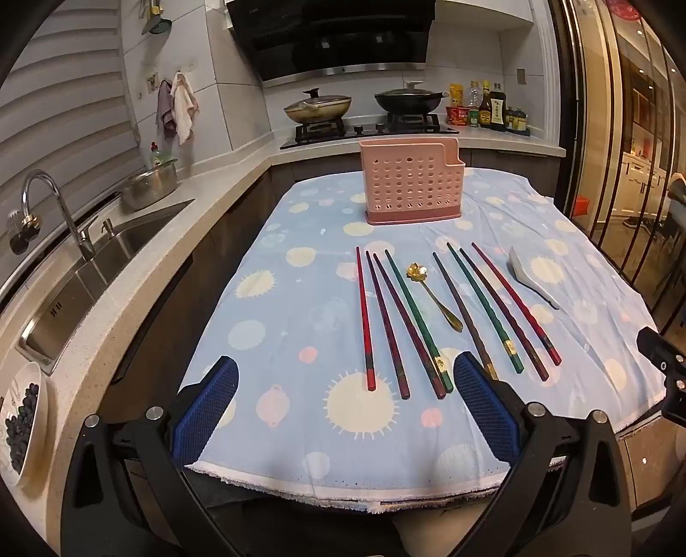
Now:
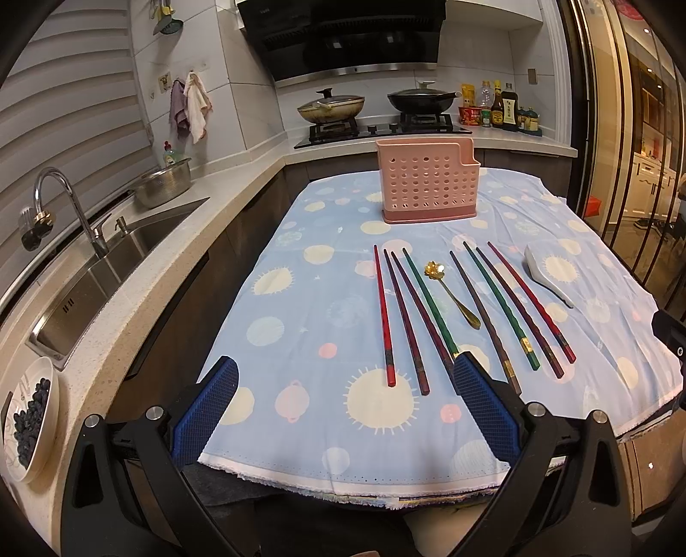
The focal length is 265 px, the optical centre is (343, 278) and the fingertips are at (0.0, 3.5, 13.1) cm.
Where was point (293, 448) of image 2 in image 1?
[274, 453]
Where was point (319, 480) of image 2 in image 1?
[300, 484]
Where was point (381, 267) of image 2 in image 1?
[362, 269]
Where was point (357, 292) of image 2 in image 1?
[338, 295]
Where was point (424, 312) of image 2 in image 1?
[405, 314]
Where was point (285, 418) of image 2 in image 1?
[266, 422]
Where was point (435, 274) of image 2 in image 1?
[418, 275]
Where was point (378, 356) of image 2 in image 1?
[358, 360]
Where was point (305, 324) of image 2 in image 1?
[287, 328]
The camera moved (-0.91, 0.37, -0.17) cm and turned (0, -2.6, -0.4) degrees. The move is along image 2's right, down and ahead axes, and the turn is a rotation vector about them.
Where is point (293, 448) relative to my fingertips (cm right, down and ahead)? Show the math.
Same point in image 1: (274, 453)
Lens distortion: too large to triangulate
Depth ≈ 19.2 cm
Right of the camera ≈ -4.3 cm
Down from the camera ≈ 14.7 cm
From the fingertips = (right, down, depth) - fingertips = (-4.3, 14.7, 19.2) - (0.0, 3.5, 13.1) = (-4.3, 11.2, 6.1) cm
Would closing now pinch that exact spot? no
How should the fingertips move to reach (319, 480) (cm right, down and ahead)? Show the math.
Same point in image 1: (300, 484)
Lens distortion: too large to triangulate
Depth ≈ 16.8 cm
Right of the camera ≈ -1.9 cm
Down from the camera ≈ 16.4 cm
From the fingertips = (right, down, depth) - fingertips = (-1.9, 16.4, 16.8) - (0.0, 3.5, 13.1) = (-1.9, 12.9, 3.7) cm
Would closing now pinch that exact spot? no
